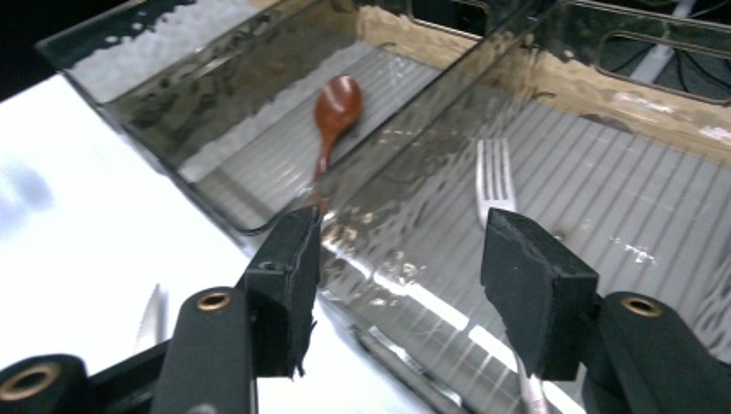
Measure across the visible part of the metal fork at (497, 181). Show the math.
Physical span ≈ 2.2 cm
Edges: (477, 184), (511, 179)
Span in pixels = √((511 - 477)² + (184 - 179)²) = 34 px
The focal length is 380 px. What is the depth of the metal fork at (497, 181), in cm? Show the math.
Depth = focal length · physical span / span in pixels = 380 · 2.2 / 34 = 24.6 cm
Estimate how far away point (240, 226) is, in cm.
17.3
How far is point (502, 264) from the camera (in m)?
0.093
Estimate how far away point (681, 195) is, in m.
0.234
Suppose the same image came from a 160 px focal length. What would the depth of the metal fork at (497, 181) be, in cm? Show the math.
Depth = focal length · physical span / span in pixels = 160 · 2.2 / 34 = 10.4 cm
